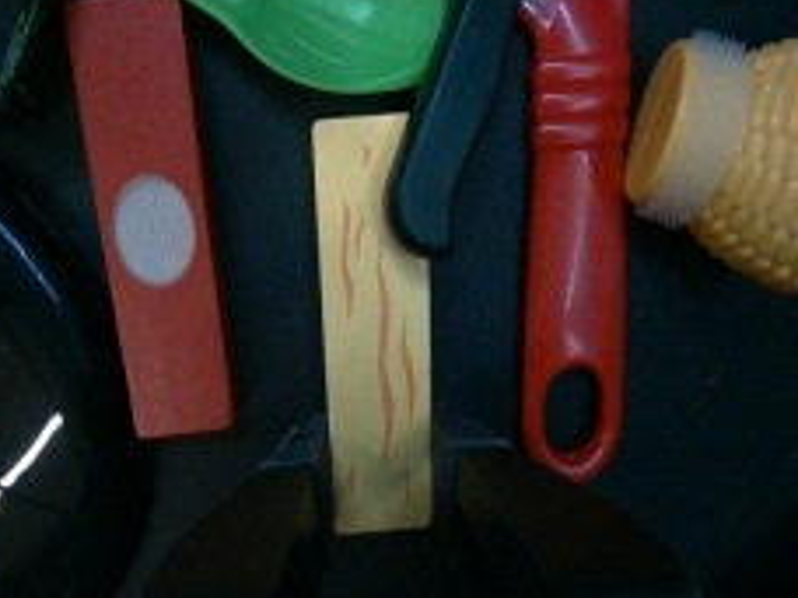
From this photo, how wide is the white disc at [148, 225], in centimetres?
1.8 centimetres.

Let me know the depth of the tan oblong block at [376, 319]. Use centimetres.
12.4 centimetres.

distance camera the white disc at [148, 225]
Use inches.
4.8 inches.

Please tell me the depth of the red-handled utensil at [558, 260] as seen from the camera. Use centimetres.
12.3 centimetres.

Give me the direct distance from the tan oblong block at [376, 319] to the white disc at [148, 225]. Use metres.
0.053 metres.

